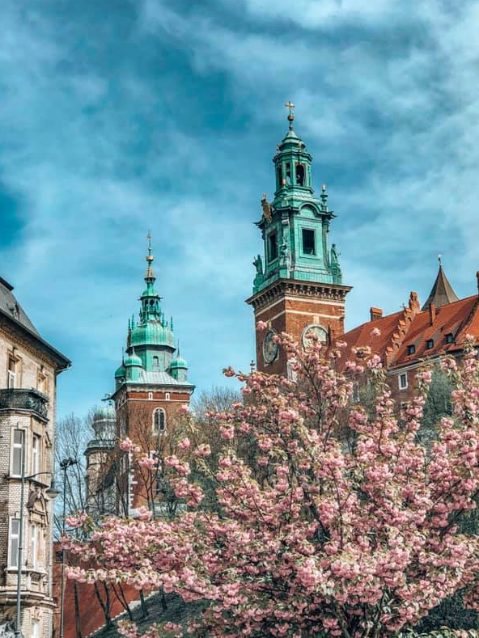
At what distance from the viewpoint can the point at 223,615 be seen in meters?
25.5

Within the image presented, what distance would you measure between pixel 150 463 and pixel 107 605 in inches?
2158

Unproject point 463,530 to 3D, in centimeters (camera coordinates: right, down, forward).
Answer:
(819, 773, 4039)

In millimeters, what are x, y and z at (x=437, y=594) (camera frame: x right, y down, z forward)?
(4294, 5989, 23981)

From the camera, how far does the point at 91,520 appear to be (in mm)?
23265

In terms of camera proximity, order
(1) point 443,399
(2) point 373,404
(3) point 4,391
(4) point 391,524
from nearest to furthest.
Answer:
(4) point 391,524
(2) point 373,404
(3) point 4,391
(1) point 443,399

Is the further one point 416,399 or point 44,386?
point 44,386

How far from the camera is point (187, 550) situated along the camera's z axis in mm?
24040

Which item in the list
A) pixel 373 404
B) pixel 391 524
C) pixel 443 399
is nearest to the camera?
pixel 391 524

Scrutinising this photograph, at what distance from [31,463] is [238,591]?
18.4 meters

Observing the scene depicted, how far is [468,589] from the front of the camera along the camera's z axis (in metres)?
25.6

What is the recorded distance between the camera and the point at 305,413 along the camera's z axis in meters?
27.7

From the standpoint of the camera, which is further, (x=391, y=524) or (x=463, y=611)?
(x=463, y=611)

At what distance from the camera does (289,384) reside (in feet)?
91.4

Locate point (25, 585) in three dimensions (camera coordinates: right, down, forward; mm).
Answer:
(-7296, 9078, 37896)

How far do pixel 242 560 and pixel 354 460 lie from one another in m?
3.28

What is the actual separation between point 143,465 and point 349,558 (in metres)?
5.65

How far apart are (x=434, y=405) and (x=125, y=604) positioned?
23.7m

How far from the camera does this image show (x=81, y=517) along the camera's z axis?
23613 mm

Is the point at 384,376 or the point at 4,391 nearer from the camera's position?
the point at 384,376

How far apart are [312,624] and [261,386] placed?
584 cm

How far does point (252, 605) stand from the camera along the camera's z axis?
2381 cm

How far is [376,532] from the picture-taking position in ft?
79.3
